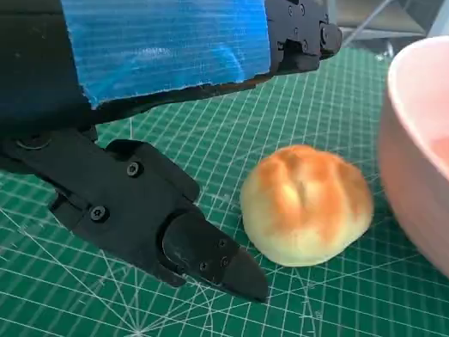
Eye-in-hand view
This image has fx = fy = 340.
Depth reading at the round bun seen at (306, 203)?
6.9 inches.
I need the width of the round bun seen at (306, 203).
3.1 inches.
